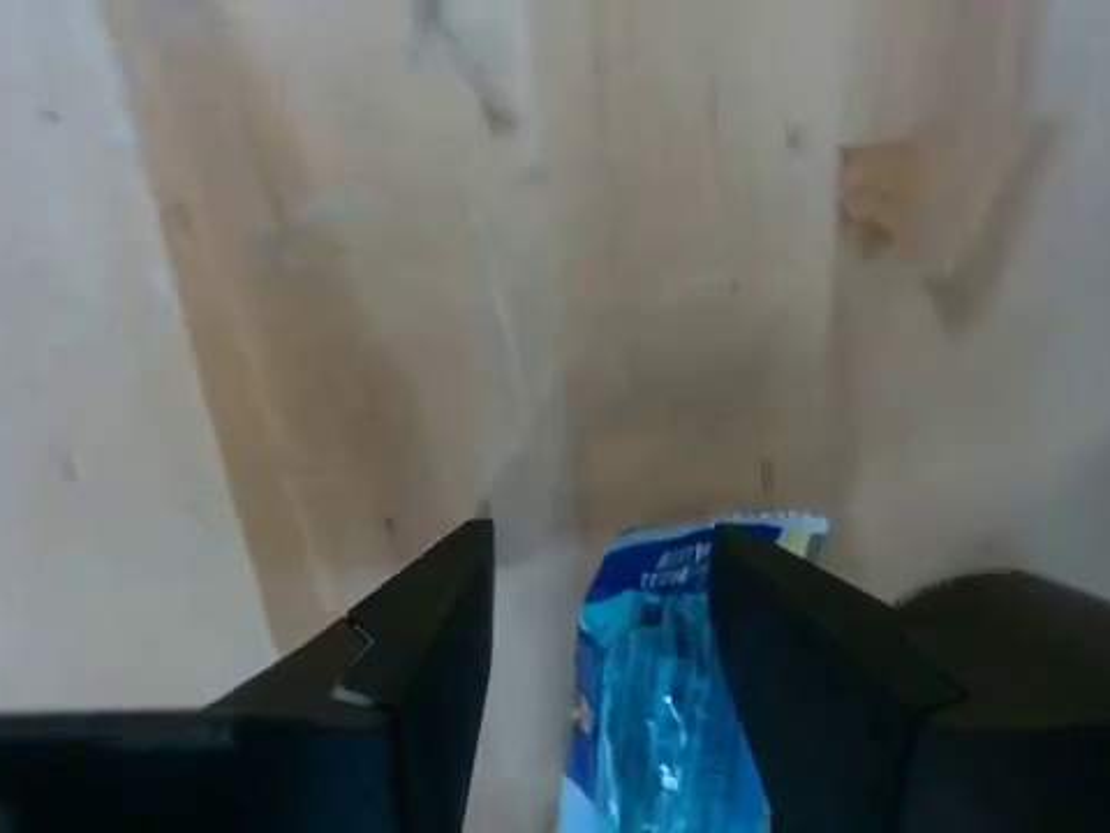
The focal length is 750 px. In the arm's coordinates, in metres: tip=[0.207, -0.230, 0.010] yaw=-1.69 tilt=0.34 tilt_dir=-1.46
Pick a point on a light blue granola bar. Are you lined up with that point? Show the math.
Light blue granola bar: at (662, 679)
Where the gripper would land: (605, 554)
Offset right in the image ≈ 0.004 m
Offset up in the image ≈ -0.015 m
Image right, in the arm's axes = (cos(yaw), sin(yaw)) = (cos(-1.69), sin(-1.69)) = (-0.119, -0.993)
Image up, in the arm's axes = (-sin(yaw), cos(yaw)) = (0.993, -0.119)
Move = offset right · image right + offset up · image up = 0.004 · (-0.119, -0.993) + (-0.015) · (0.993, -0.119) = (-0.015, -0.002) m
Goal = tip + move = (0.207, -0.230) + (-0.015, -0.002) = (0.192, -0.232) m
Distance to move = √((-0.015)² + (-0.002)²) = 0.015 m
Lined up (within 0.02 m)? 0.015 < 0.02, so yes
